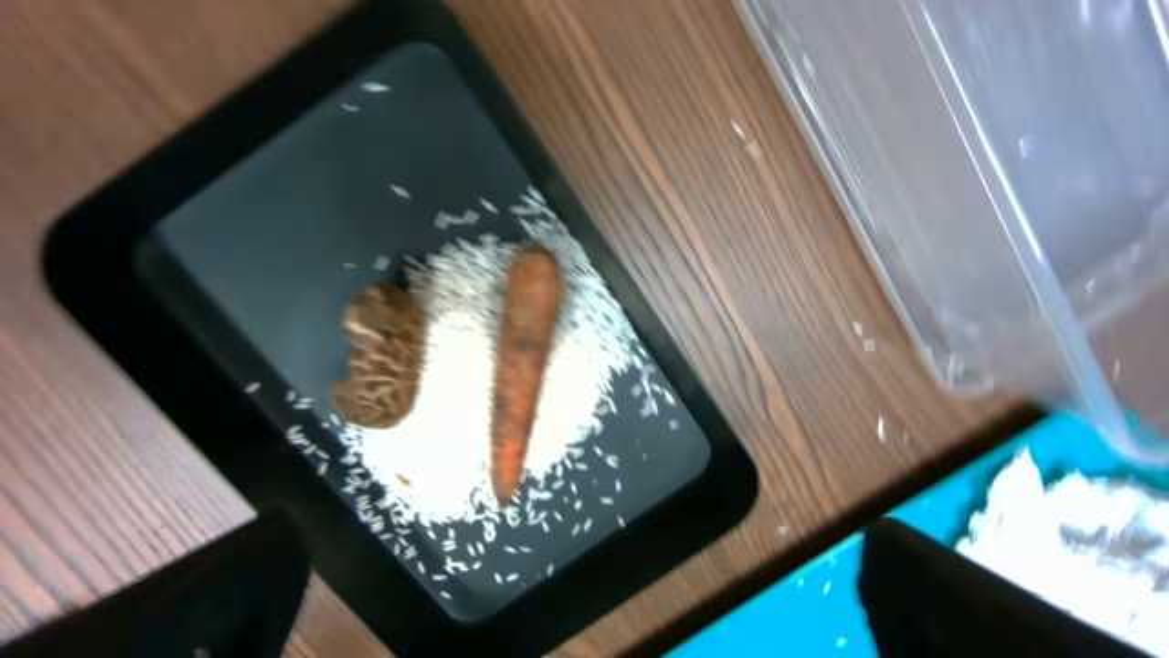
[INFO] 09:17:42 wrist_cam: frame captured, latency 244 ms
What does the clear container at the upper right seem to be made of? Clear plastic
Can you tell how far the loose white rice @ (576, 395) is from the camera, in centimetres? ~29.3 cm.
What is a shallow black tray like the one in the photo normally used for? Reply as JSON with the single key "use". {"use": "holding or carrying items"}
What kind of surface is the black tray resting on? It is resting on a brown surface with a wood grain pattern.
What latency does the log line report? 244 ms
